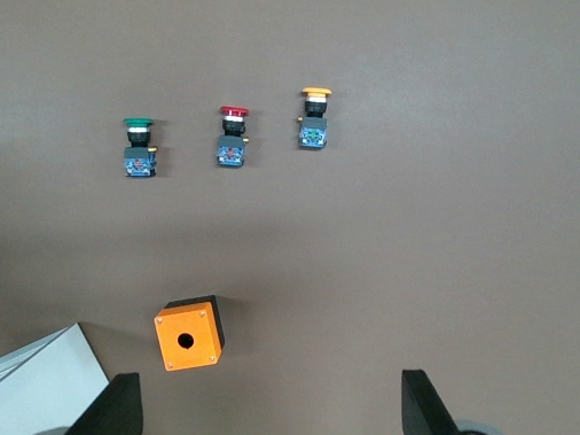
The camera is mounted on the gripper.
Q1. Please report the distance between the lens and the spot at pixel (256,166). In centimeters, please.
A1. 62.2 cm

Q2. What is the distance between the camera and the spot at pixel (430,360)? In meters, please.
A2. 0.653 m

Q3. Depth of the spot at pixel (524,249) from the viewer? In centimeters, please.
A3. 62.4 cm

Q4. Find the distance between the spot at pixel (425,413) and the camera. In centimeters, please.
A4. 11.9 cm

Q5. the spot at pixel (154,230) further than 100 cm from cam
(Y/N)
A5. N

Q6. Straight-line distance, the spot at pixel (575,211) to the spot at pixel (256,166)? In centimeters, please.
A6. 45.6 cm

